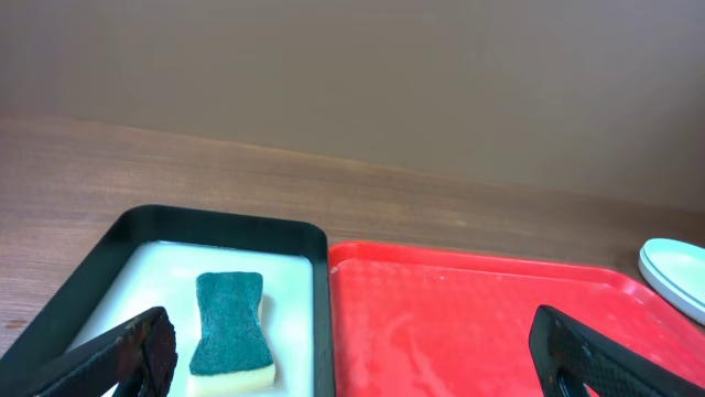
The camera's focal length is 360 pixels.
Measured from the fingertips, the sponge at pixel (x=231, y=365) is 177 millimeters away.
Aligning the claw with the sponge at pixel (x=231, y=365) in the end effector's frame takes 80 millimeters left and 129 millimeters down.
